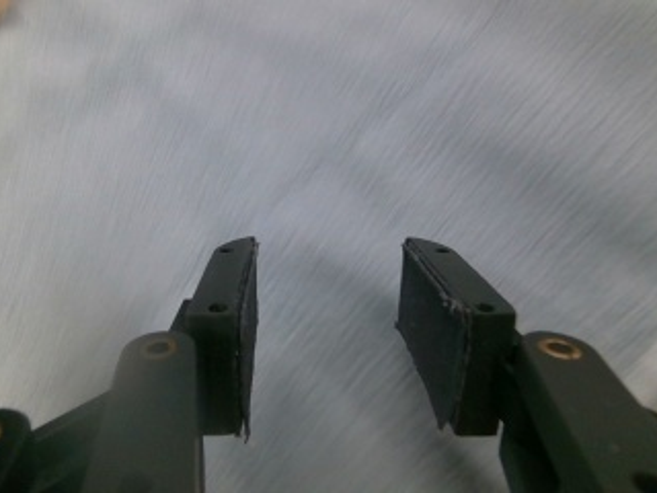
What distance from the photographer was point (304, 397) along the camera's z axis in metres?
0.136

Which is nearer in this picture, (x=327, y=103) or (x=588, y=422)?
(x=588, y=422)

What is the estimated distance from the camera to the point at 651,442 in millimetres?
54

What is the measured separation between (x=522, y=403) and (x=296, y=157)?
0.136 metres

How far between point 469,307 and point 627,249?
3.89 inches

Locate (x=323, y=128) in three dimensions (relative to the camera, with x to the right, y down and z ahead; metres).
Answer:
(-0.003, -0.050, 0.189)

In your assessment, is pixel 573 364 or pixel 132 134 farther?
pixel 132 134

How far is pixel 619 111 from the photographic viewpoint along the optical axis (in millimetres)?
171

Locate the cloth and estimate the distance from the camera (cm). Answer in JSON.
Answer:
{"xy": [267, 124], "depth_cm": 19.5}

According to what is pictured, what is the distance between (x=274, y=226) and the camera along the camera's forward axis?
0.553ft

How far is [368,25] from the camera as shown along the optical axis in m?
0.217

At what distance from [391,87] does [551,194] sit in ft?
0.259

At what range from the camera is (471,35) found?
202 mm

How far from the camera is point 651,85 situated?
0.175 metres

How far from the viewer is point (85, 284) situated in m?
0.170

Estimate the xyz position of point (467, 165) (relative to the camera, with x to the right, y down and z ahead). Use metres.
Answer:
(0.050, -0.030, 0.169)

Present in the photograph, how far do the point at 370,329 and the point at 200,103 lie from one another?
13.8 cm

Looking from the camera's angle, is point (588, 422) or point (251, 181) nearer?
point (588, 422)
